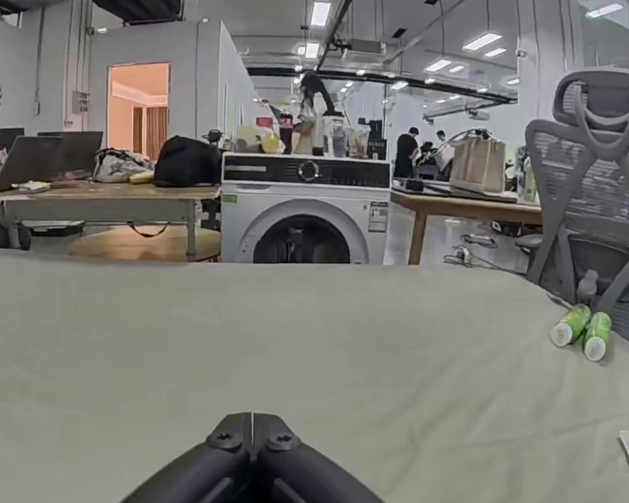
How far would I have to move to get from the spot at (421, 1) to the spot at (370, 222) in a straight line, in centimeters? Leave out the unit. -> 811.0
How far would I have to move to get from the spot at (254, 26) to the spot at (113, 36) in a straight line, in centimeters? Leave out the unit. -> 297.6
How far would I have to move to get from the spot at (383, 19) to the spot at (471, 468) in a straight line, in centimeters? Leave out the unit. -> 886.1
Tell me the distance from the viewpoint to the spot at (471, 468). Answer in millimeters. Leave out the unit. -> 321
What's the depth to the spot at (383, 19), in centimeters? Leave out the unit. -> 727.8
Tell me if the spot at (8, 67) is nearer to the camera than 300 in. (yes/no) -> Yes
